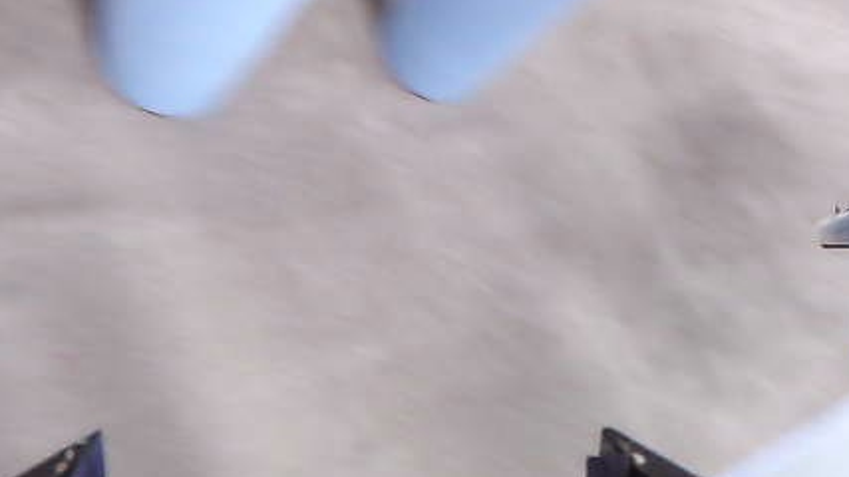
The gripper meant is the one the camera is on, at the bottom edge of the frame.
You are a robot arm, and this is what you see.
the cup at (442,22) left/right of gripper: right
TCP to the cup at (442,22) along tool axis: 314mm
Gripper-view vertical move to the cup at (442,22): up
